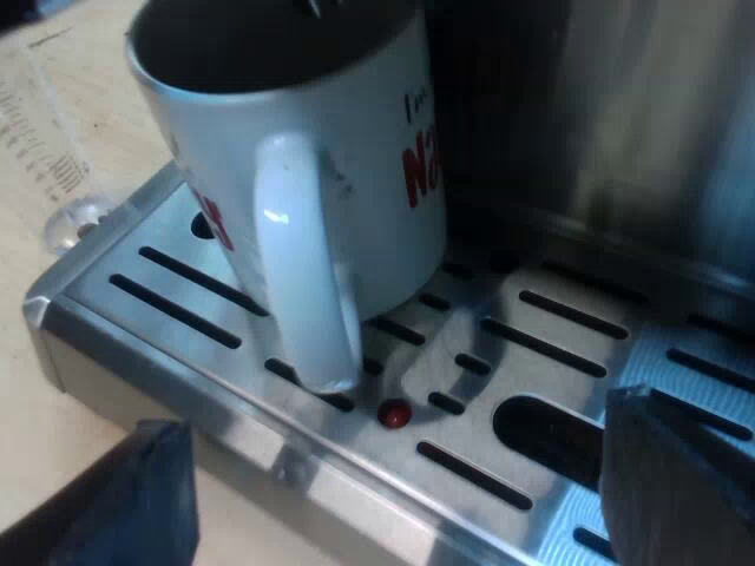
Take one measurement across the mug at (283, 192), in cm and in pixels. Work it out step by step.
Actual size ≈ 7.6 cm
Endpoints: (196, 202), (441, 175)
Size in pixels = √((441 − 196)² + (202 − 175)²) = 246 px
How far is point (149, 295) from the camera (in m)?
0.266
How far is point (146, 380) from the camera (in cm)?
24.8
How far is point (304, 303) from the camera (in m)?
0.170
